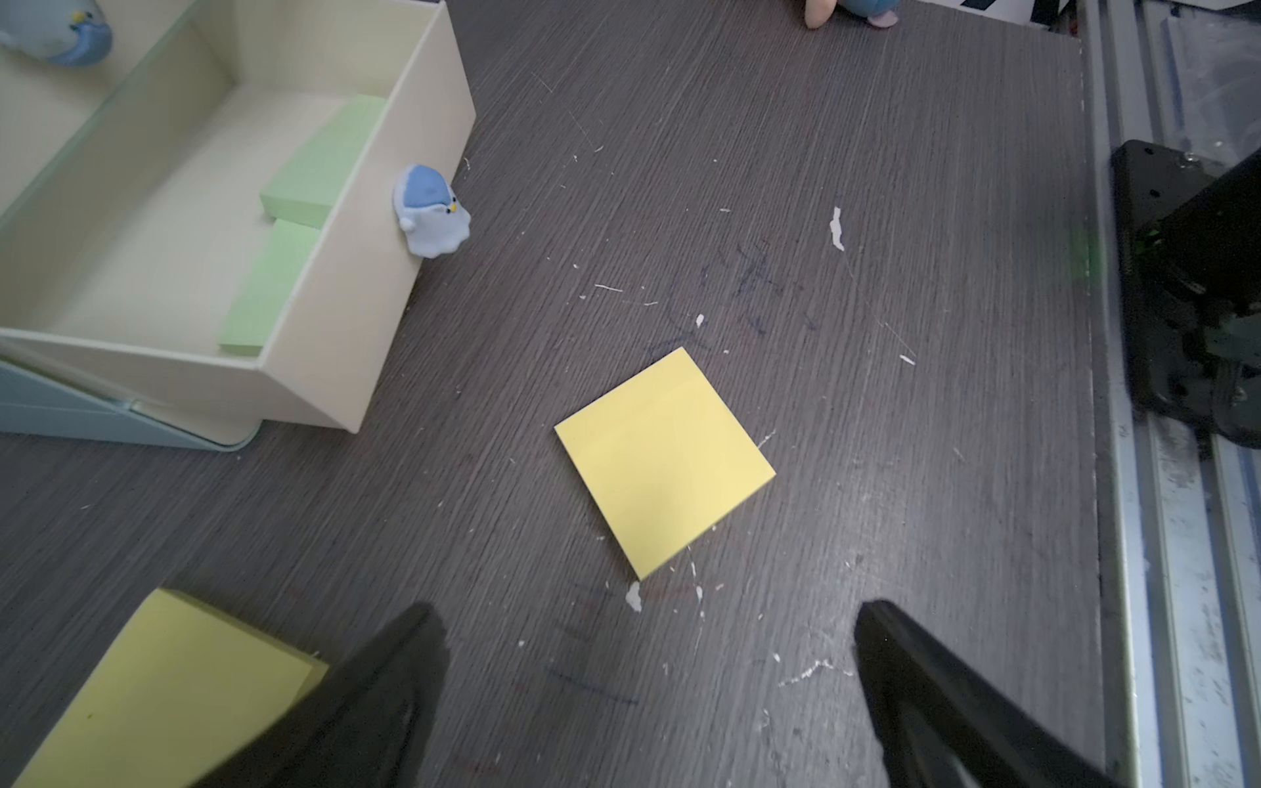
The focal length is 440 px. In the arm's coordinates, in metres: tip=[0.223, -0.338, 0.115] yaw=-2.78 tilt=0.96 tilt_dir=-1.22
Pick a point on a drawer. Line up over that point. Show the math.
Drawer: at (133, 234)
Going straight down, the gripper lands at: (637, 630)
Offset right in the picture ≈ -0.233 m
Offset up in the picture ≈ 0.152 m
Picture right, in the arm's axes = (cos(yaw), sin(yaw)) = (cos(-2.78), sin(-2.78)) = (-0.935, -0.354)
Picture up, in the arm's axes = (-sin(yaw), cos(yaw)) = (0.354, -0.935)
Move = offset right · picture right + offset up · picture up = -0.233 · (-0.935, -0.354) + 0.152 · (0.354, -0.935) = (0.272, -0.060) m
Goal = tip + move = (0.223, -0.338) + (0.272, -0.060) = (0.495, -0.398) m
Length of the move = √(0.272² + (-0.060)²) = 0.279 m
Lined up already (within 0.02 m)? 0.279 ≥ 0.02, so no
